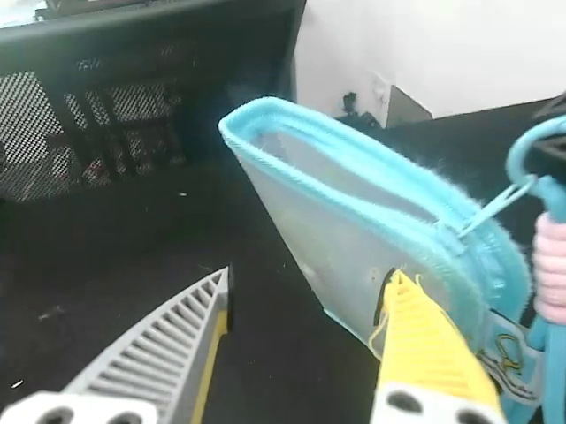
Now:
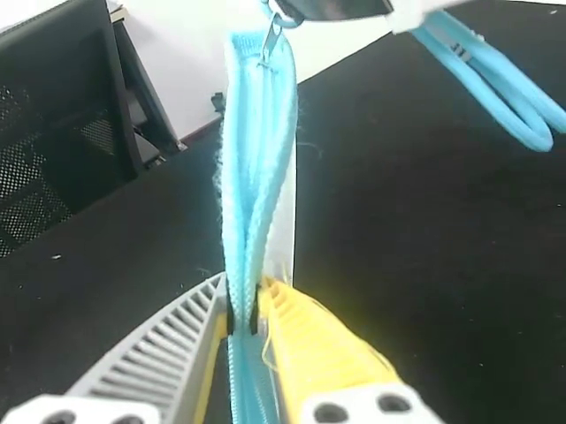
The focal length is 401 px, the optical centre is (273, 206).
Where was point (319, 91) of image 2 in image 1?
[458, 140]
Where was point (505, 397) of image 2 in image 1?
out of view
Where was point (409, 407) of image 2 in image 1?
on the gripper
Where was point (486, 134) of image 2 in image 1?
out of view
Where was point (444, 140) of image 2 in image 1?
out of view
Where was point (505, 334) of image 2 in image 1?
out of view
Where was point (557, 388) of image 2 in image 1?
out of view
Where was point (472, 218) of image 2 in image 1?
out of view
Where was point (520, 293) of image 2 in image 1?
out of view
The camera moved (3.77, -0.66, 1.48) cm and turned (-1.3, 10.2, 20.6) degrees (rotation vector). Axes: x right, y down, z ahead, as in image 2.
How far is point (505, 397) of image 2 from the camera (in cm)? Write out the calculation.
Same point in image 1: out of view, so can't triangulate
Estimated depth ≈ 23.8 cm
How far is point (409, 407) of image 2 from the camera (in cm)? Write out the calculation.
Same point in image 1: it moves with the camera, so can't triangulate
Estimated depth ≈ 7.2 cm
